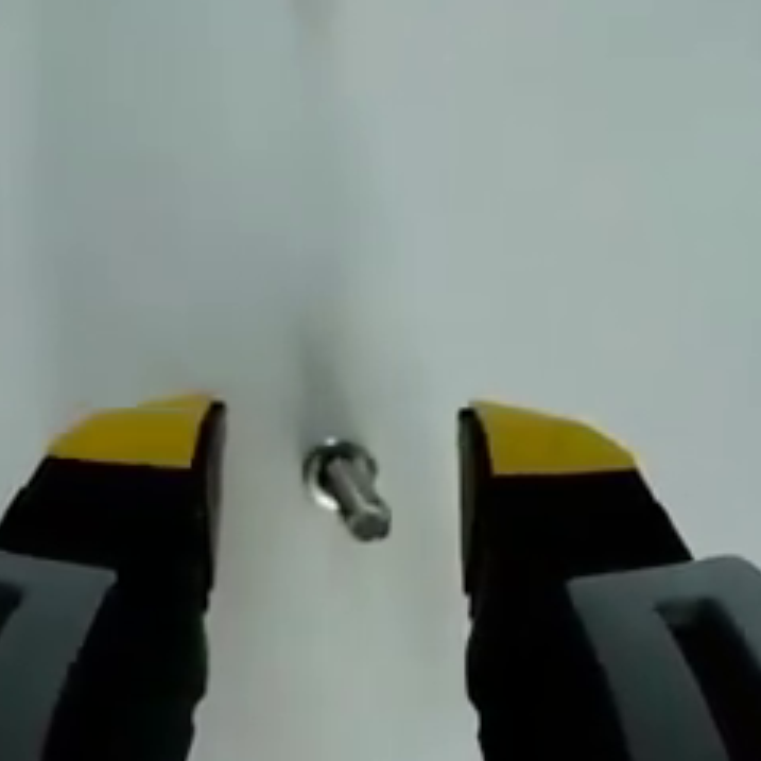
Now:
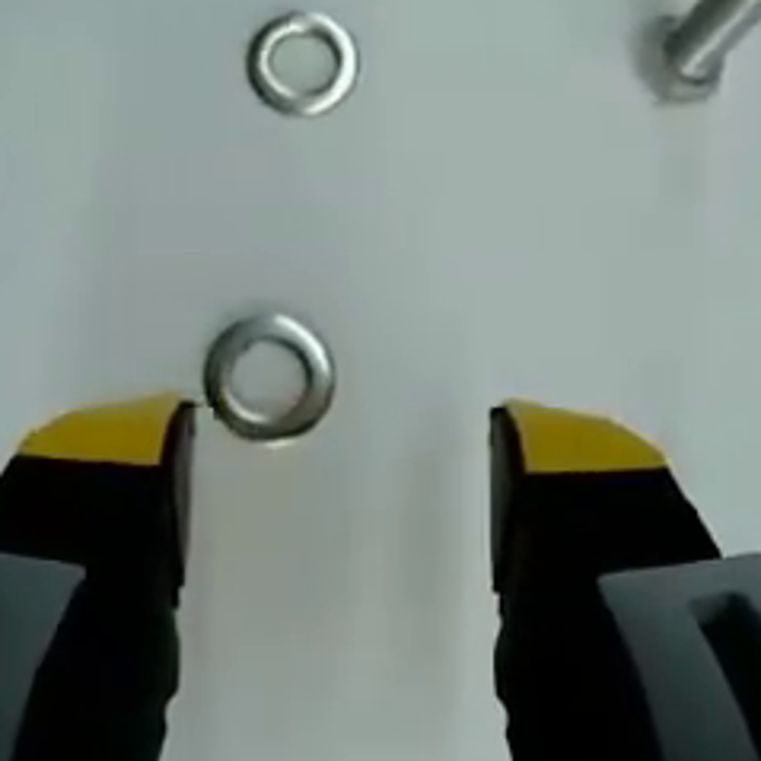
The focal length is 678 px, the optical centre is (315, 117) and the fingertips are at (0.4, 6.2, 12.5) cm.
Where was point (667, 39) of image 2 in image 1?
out of view
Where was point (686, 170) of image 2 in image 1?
[315, 25]
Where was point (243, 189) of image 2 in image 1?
out of view
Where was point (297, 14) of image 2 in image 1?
out of view
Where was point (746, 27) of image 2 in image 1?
out of view
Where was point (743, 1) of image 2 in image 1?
out of view
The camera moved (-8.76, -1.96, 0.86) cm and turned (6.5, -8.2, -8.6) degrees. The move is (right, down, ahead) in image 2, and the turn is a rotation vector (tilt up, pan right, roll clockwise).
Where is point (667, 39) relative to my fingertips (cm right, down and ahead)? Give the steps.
Same point in image 1: out of view, so can't triangulate
Depth by eye ≈ 20.0 cm
Right of the camera ≈ 11.5 cm
Down from the camera ≈ -2.5 cm
Offset = (right, down, depth) - fingertips = (11.5, -2.5, 20.0) - (0.4, 6.2, 12.5) = (11.1, -8.7, 7.5) cm
Between the fingers? no
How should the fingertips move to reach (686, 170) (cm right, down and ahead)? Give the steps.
Same point in image 1: (315, 25)
Lens distortion: too large to triangulate
Depth by eye ≈ 19.7 cm
Right of the camera ≈ 12.1 cm
Down from the camera ≈ 1.7 cm
Offset = (right, down, depth) - fingertips = (12.1, 1.7, 19.7) - (0.4, 6.2, 12.5) = (11.7, -4.5, 7.2) cm
Between the fingers? no
